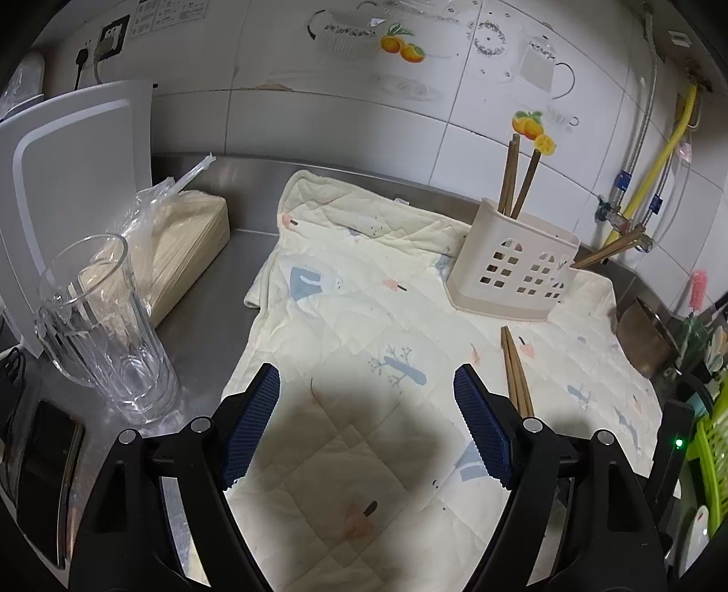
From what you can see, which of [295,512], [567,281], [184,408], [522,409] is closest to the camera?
[295,512]

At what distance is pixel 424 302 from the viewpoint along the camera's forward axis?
0.362 metres

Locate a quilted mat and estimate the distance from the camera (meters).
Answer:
[364, 318], 0.310 meters

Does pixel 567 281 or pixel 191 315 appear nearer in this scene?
pixel 191 315

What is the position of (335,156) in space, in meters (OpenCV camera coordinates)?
(-0.047, -0.207, 0.384)

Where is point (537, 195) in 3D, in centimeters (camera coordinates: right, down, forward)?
(30.6, -17.8, 41.5)

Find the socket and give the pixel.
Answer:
(111, 38)

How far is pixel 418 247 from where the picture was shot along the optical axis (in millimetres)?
424

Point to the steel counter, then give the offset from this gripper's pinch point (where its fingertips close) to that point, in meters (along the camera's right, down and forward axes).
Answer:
[204,318], offset (-0.176, -0.008, 0.139)

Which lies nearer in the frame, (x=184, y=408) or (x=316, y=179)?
(x=184, y=408)

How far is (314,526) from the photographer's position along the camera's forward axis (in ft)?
0.458

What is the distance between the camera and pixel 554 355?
33.5 centimetres

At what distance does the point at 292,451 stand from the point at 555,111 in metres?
0.576

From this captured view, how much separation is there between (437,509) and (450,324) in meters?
0.224

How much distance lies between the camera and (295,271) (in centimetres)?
31.9

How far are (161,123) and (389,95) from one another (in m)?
0.381

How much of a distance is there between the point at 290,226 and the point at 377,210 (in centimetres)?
12.8

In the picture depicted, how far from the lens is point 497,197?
42.2cm

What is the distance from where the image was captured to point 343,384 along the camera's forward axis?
0.241 metres

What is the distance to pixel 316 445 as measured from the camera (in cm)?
19.0
